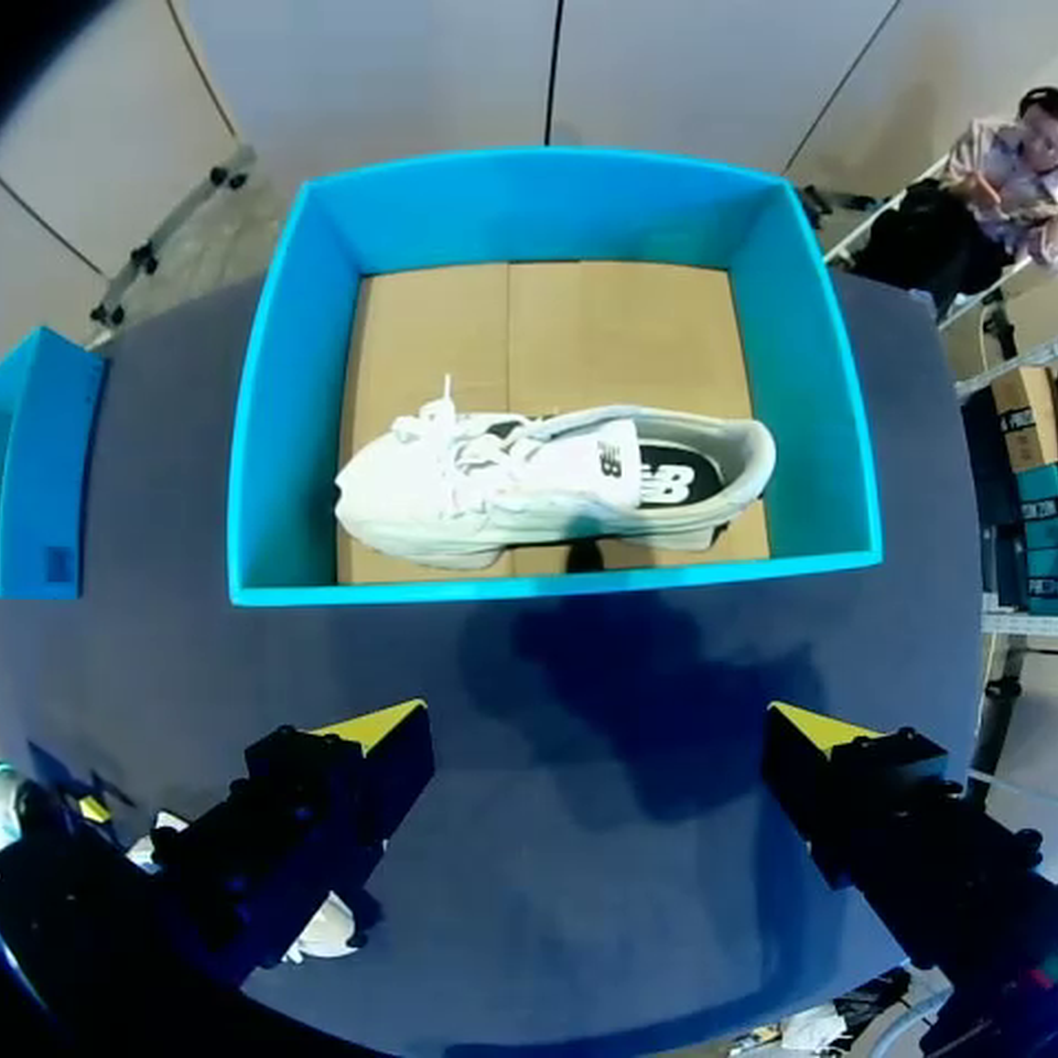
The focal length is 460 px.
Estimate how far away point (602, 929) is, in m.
0.329
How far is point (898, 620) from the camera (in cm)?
39.3
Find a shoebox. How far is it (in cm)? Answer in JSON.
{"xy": [483, 214], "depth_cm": 29.6}
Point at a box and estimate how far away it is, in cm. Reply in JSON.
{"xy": [541, 203], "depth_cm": 29.2}
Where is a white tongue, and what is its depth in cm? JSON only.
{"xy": [596, 463], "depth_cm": 25.6}
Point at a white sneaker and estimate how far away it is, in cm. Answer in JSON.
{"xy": [448, 490], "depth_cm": 26.0}
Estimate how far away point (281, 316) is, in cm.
22.1
